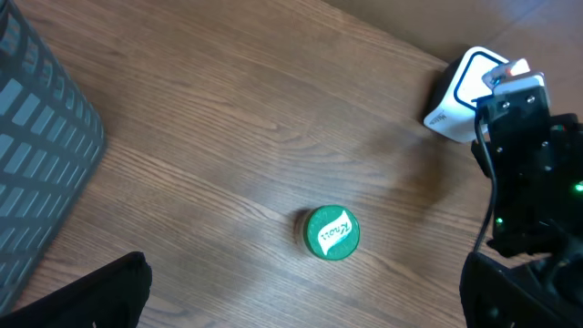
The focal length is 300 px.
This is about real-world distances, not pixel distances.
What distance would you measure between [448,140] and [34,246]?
598 millimetres

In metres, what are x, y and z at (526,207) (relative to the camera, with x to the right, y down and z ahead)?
(0.220, 0.040, 0.274)

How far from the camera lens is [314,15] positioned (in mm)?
517

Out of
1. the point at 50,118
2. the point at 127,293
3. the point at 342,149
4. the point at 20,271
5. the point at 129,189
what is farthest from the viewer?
the point at 342,149

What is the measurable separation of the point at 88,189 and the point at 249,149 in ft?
0.72

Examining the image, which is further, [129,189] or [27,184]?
[129,189]

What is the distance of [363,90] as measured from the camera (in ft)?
1.64

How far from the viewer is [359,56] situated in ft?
1.69

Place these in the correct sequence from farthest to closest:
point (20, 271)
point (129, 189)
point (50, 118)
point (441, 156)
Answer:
point (441, 156) → point (129, 189) → point (20, 271) → point (50, 118)

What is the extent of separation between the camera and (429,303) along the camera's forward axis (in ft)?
1.43

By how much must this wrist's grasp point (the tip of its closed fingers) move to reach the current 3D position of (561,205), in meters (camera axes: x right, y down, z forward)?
(0.228, 0.000, 0.151)

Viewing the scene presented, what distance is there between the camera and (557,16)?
15.88 inches

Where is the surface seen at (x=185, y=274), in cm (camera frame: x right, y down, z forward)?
(-14.0, 14.4, 38.7)

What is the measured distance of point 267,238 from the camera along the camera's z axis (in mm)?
416

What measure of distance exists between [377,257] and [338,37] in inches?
14.56

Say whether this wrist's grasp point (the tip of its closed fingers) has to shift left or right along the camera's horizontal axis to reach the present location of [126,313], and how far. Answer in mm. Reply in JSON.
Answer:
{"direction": "left", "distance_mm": 46}

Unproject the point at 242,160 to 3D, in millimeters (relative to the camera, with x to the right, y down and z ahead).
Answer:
(-73, -6, 434)

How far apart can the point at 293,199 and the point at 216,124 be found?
0.16 meters

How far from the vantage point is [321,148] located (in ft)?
1.51

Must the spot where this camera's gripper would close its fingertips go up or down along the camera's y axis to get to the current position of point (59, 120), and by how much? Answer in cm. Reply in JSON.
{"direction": "up", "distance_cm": 7.4}

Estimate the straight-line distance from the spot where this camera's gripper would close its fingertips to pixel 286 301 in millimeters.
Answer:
342

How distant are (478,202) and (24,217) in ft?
1.98

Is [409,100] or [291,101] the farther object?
[409,100]

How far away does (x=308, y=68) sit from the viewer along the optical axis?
0.49 m

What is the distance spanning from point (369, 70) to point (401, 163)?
169 millimetres

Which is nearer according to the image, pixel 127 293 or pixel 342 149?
pixel 127 293

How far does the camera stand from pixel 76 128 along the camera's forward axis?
0.29 m
